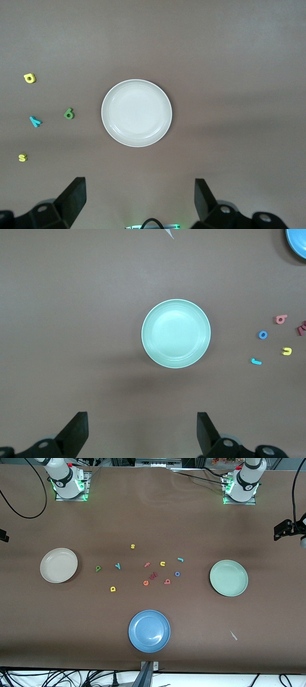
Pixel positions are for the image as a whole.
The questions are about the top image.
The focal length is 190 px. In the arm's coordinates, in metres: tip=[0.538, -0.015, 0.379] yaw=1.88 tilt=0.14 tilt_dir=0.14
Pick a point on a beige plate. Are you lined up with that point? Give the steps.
Beige plate: at (136, 112)
Going straight down, the gripper lands at: (151, 103)
Offset right in the image ≈ -0.045 m
Offset up in the image ≈ -0.028 m
Image right, in the arm's axes = (cos(yaw), sin(yaw)) = (cos(1.88), sin(1.88)) = (-0.304, 0.953)
Image up, in the arm's axes = (-sin(yaw), cos(yaw)) = (-0.953, -0.304)
Move = offset right · image right + offset up · image up = -0.045 · (-0.304, 0.953) + (-0.028) · (-0.953, -0.304) = (0.040, -0.034) m
Target = tip + move = (0.538, -0.015) + (0.040, -0.034) = (0.578, -0.049) m
Distance to move = √(0.040² + (-0.034)²) = 0.052 m
Lined up (within 0.02 m)? 0.052 ≥ 0.02, so no
